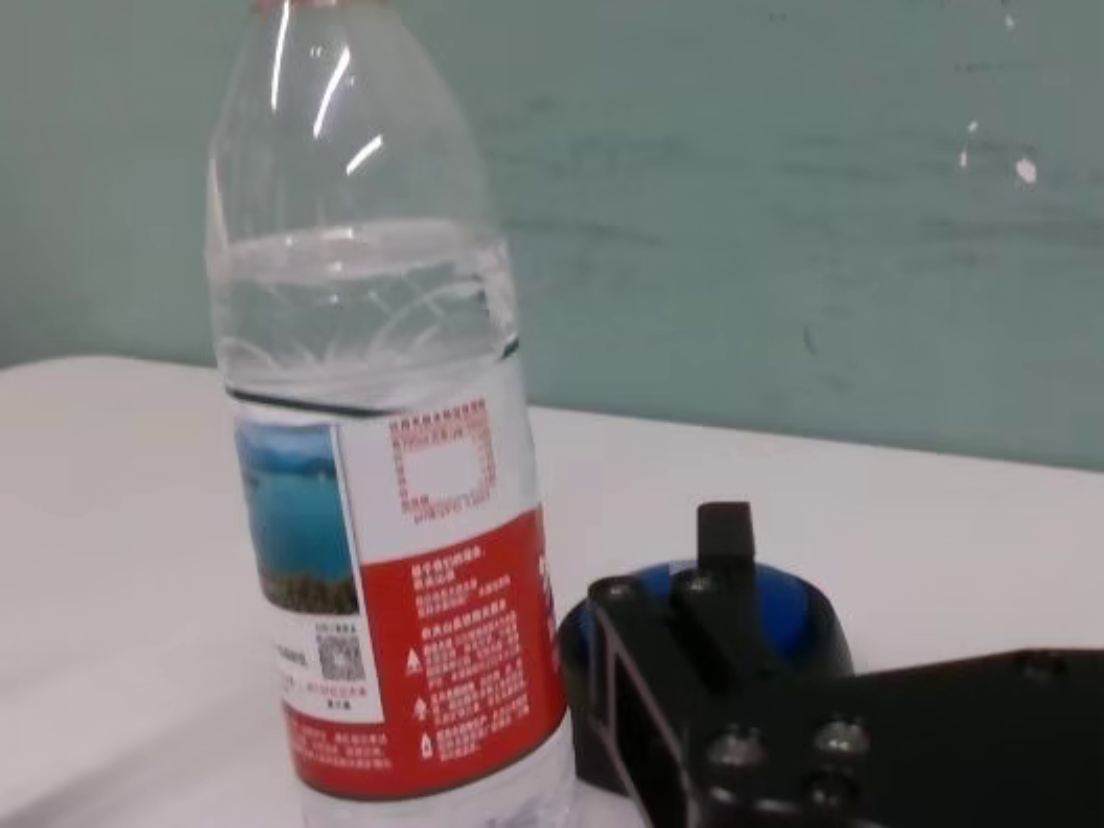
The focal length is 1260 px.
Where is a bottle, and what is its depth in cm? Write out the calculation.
Pixel: (356, 251)
Edges: (222, 374), (515, 337)
Span in the image = √((515 - 222)² + (374 - 337)²) = 295 px
Actual span ≈ 6.0 cm
Depth = focal length × actual span / span in the image = 1260 × 6.0 / 295 = 25.6 cm
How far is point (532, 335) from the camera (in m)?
0.68
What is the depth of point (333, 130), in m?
0.25
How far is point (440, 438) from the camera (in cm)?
25.9
